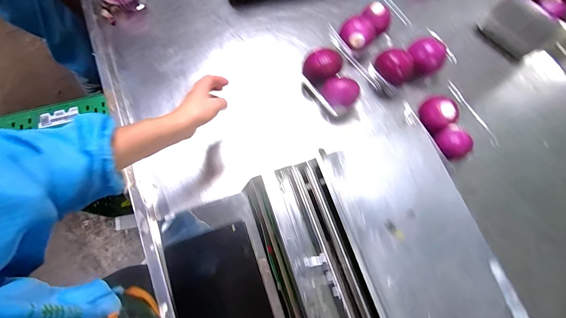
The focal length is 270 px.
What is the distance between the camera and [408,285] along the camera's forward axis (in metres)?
0.357

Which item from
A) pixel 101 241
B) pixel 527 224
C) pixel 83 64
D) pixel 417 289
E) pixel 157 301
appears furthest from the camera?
pixel 101 241

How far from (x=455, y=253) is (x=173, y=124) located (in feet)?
1.421

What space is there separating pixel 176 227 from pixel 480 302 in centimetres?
43.5

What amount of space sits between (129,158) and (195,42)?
402mm

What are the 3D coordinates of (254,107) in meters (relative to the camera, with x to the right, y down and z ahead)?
(-0.066, -0.120, 0.639)

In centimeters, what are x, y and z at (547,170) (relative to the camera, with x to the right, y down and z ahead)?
(58.1, 2.6, 60.0)

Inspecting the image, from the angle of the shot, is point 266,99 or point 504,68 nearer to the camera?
point 266,99

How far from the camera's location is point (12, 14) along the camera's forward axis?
2.415ft

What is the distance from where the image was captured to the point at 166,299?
455 millimetres

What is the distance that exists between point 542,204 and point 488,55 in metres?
0.402

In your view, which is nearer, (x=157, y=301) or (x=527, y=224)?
(x=157, y=301)

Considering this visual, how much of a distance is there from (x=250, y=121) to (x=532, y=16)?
69.8 centimetres

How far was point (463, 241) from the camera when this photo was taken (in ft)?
1.265

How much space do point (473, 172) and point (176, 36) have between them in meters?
0.767

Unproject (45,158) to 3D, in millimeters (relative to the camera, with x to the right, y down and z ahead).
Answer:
(-249, -1, 287)

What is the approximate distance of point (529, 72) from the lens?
70.5 centimetres

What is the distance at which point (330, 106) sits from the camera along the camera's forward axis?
57.7 cm

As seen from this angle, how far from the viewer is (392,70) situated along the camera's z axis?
1.915ft

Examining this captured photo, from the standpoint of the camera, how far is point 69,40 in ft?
2.697

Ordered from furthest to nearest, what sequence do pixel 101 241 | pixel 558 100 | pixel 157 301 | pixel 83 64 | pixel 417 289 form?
pixel 101 241 → pixel 83 64 → pixel 558 100 → pixel 157 301 → pixel 417 289

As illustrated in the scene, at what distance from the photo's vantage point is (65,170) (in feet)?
0.949

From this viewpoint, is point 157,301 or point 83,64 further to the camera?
point 83,64
